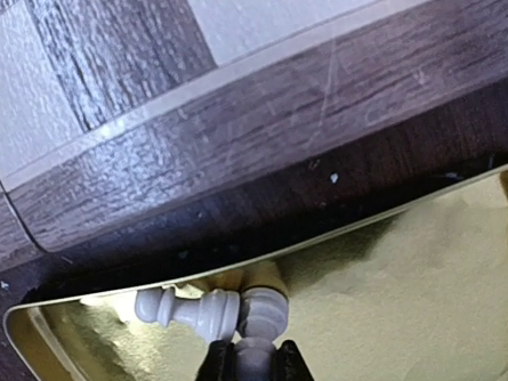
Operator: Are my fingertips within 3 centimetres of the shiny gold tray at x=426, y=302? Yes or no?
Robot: No.
